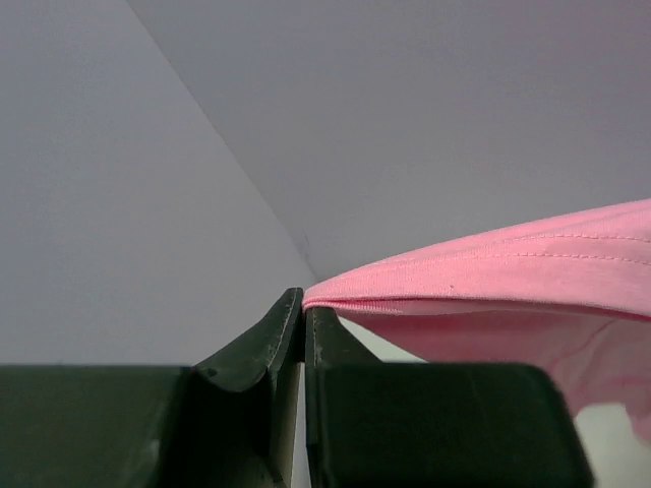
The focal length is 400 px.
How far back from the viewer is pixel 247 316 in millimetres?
617

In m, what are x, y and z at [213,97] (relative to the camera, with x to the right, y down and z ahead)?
(-0.163, -0.232, 0.599)

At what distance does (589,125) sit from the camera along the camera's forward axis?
0.60 metres

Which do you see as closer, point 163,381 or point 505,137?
point 163,381

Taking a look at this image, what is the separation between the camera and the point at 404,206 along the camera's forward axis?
0.75m

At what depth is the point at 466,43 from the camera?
521mm

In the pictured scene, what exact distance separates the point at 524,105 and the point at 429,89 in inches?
5.66

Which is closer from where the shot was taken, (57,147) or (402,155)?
(57,147)

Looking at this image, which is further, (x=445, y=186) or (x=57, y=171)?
(x=445, y=186)

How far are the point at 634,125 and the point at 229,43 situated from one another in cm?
60.9

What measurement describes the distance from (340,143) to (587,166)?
1.359 ft

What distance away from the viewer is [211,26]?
0.52 m

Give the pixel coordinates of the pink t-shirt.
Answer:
(509, 266)

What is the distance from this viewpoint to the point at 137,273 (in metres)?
0.44

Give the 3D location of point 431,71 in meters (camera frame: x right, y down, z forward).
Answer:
(0.155, -0.250, 0.552)

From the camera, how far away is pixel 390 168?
2.249 feet

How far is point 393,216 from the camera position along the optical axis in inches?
30.40

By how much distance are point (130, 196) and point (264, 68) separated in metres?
0.27
